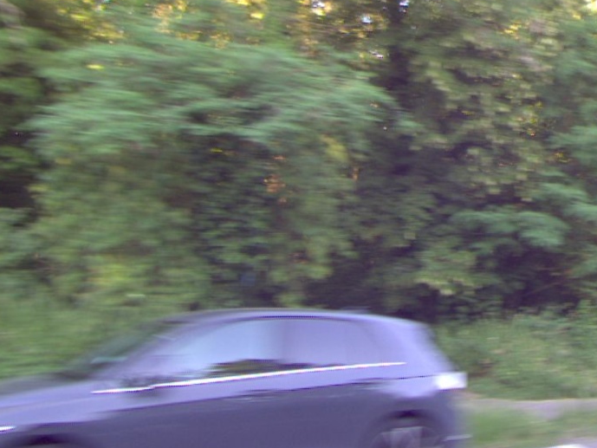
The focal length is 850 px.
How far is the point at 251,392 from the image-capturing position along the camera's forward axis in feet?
19.3

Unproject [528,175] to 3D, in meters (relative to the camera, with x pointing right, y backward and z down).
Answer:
(4.84, -17.61, -1.00)

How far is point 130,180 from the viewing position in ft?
50.8

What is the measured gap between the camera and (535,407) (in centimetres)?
1031

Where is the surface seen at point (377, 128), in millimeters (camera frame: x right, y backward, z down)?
(1861, -19844, -2119)

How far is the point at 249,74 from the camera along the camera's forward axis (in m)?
14.3

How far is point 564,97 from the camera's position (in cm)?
1837

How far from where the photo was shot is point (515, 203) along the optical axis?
17.8m

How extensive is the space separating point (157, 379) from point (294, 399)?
38.3 inches

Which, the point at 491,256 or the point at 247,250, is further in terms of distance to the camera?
the point at 491,256

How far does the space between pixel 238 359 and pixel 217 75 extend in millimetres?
6689

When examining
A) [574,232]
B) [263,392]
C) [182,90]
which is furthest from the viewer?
[574,232]

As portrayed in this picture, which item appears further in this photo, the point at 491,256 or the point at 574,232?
the point at 574,232

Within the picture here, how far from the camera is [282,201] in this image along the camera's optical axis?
49.2ft

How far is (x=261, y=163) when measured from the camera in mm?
14713

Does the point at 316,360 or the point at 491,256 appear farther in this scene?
the point at 491,256

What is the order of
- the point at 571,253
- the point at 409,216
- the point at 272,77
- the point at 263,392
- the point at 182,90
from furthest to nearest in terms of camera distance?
the point at 571,253
the point at 409,216
the point at 182,90
the point at 272,77
the point at 263,392

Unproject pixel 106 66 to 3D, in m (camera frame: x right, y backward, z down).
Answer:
(-3.14, -14.88, -2.49)

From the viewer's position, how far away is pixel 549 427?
9.67 metres

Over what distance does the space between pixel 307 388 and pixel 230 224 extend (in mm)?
8825

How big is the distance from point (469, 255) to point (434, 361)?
37.4ft

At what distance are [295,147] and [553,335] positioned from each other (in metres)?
5.76

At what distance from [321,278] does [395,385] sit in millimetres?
16601
